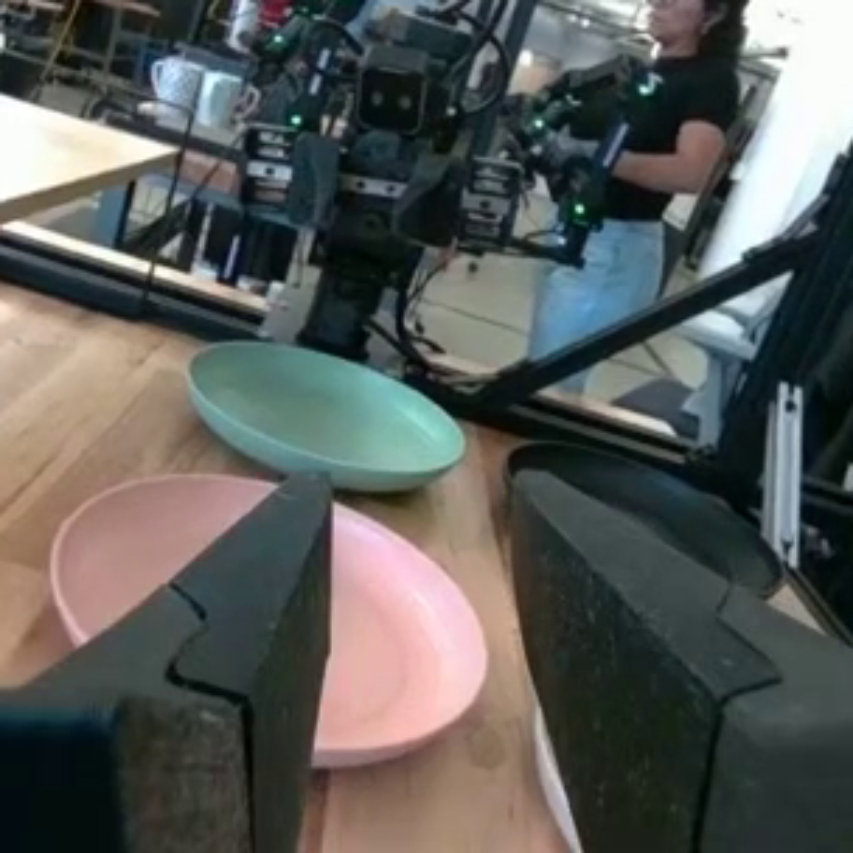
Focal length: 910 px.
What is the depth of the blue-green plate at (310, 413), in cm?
61.1
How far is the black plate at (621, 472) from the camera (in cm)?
65.9
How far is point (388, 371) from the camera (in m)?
0.779
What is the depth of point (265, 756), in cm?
6.4
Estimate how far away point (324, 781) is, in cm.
34.2
